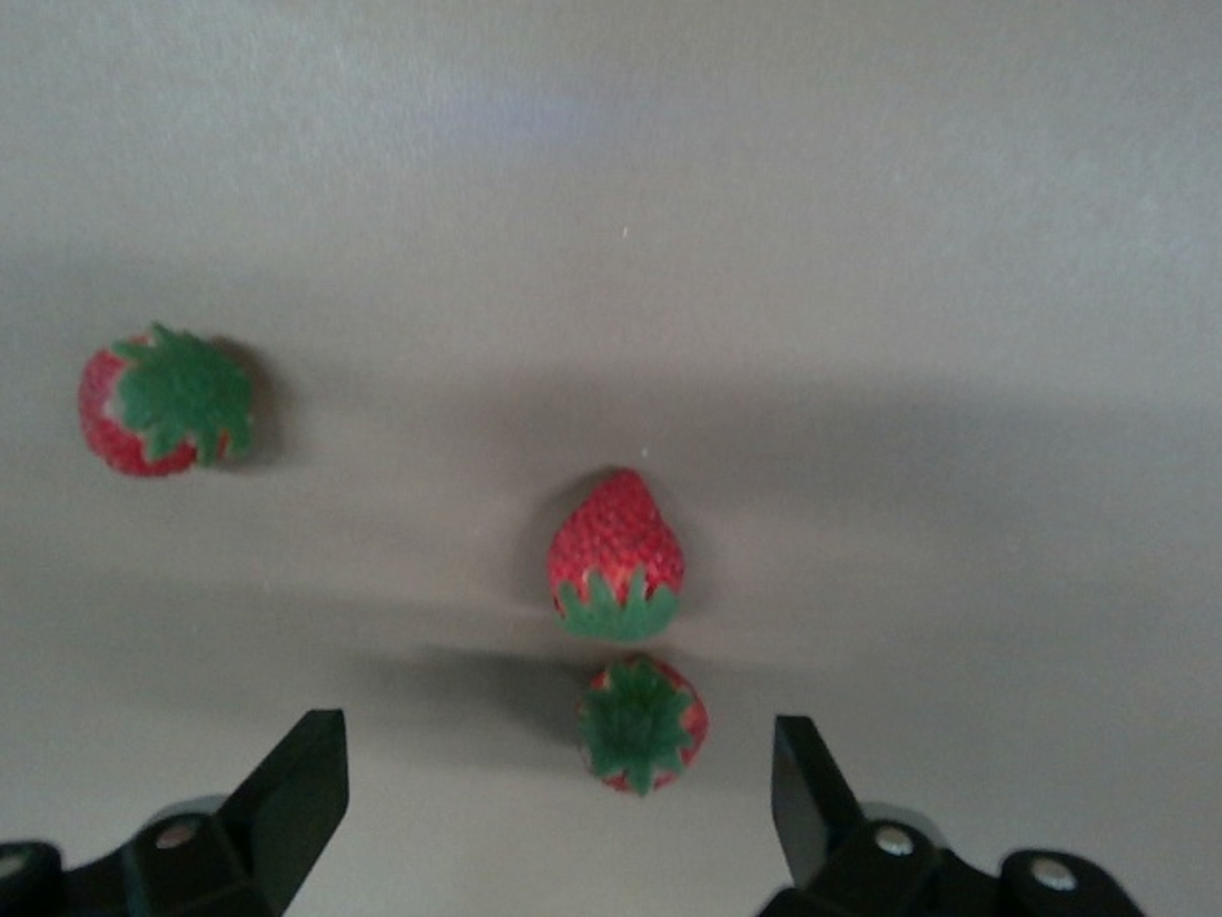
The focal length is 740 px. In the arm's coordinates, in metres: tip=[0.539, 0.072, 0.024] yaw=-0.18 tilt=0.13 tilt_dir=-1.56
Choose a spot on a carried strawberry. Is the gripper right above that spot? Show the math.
Carried strawberry: pixel (642, 717)
Where the gripper would land: (570, 668)
Offset right in the picture ≈ 0.017 m
Offset up in the picture ≈ -0.003 m
Picture right, in the arm's axes = (cos(yaw), sin(yaw)) = (cos(-0.18), sin(-0.18)) = (0.984, -0.179)
Picture up, in the arm's axes = (-sin(yaw), cos(yaw)) = (0.179, 0.984)
Move = offset right × picture right + offset up × picture up = 0.017 × (0.984, -0.179) + (-0.003) × (0.179, 0.984) = (0.016, -0.006) m
Goal = tip + move = (0.539, 0.072) + (0.016, -0.006) = (0.555, 0.066) m
Distance to move = √(0.016² + (-0.006)²) = 0.017 m
Lined up (within 0.02 m)? 0.017 < 0.02, so yes
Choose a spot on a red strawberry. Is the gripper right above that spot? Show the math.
Red strawberry: pixel (613, 558)
Where the gripper would land: (570, 668)
Offset right in the picture ≈ 0.010 m
Offset up in the picture ≈ 0.037 m
Picture right, in the arm's axes = (cos(yaw), sin(yaw)) = (cos(-0.18), sin(-0.18)) = (0.984, -0.179)
Picture up, in the arm's axes = (-sin(yaw), cos(yaw)) = (0.179, 0.984)
Move = offset right × picture right + offset up × picture up = 0.010 × (0.984, -0.179) + 0.037 × (0.179, 0.984) = (0.016, 0.035) m
Goal = tip + move = (0.539, 0.072) + (0.016, 0.035) = (0.555, 0.107) m
Distance to move = √(0.016² + 0.035²) = 0.038 m
Lined up (within 0.02 m)? 0.038 ≥ 0.02, so no
